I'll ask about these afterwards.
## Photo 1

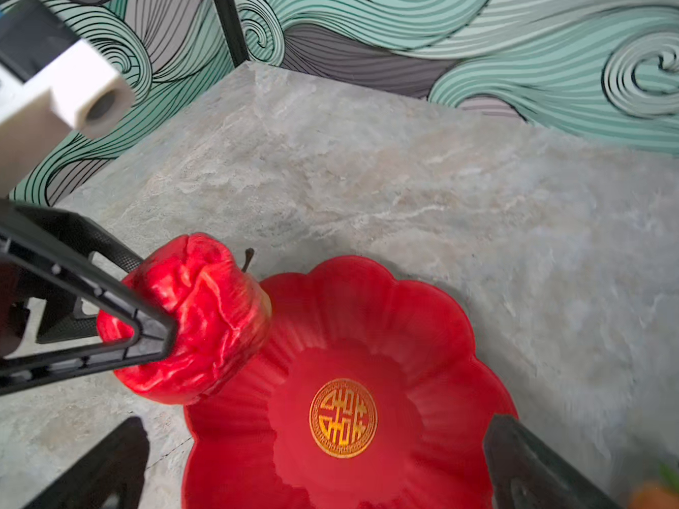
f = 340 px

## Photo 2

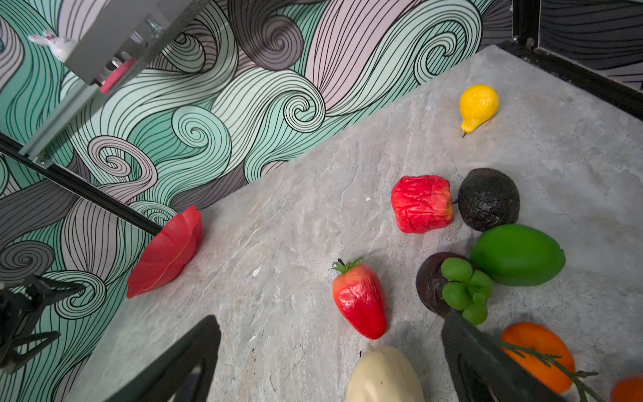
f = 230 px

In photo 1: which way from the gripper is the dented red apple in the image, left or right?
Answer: left
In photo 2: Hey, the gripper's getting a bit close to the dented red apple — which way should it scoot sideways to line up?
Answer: right
